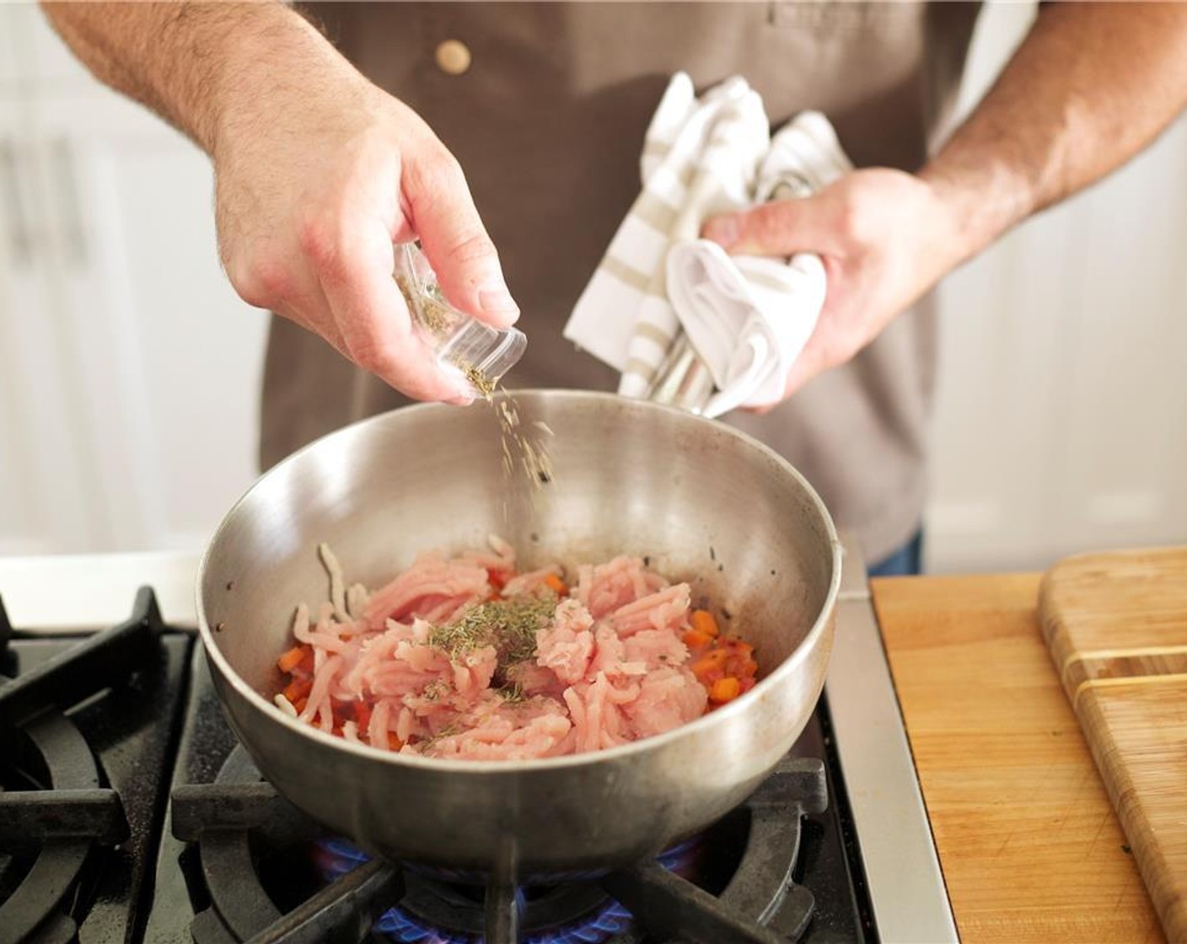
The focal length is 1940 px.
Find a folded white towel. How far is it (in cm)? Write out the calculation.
Position in the image: (695, 267)
Endpoints: (645, 395), (749, 87)
Size in the image = √((749 − 645)² + (395 − 87)²) = 325 px
Actual size ≈ 15.5 cm
Depth = focal length × actual size / size in the image = 1940 × 15.5 / 325 = 92.5 cm
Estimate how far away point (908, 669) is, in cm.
80.0
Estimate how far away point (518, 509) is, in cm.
85.2
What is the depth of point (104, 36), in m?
0.920
